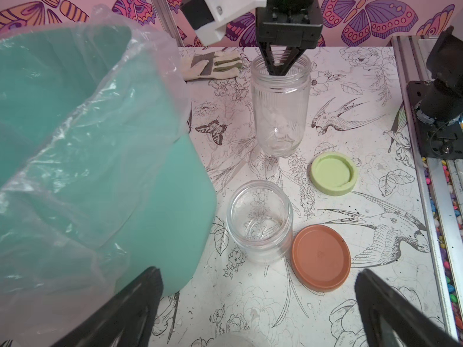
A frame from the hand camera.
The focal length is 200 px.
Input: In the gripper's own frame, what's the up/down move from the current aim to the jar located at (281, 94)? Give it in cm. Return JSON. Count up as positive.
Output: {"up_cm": 5.1}
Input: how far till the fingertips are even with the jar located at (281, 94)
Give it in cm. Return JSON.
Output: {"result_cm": 20.7}
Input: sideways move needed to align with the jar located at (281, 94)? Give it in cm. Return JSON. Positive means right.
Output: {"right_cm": 2.9}
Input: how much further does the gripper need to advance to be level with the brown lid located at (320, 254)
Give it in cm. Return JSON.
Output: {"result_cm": 13.5}
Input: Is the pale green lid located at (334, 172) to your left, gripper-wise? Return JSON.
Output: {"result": false}
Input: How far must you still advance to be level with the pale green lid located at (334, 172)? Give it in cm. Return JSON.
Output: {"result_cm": 25.5}
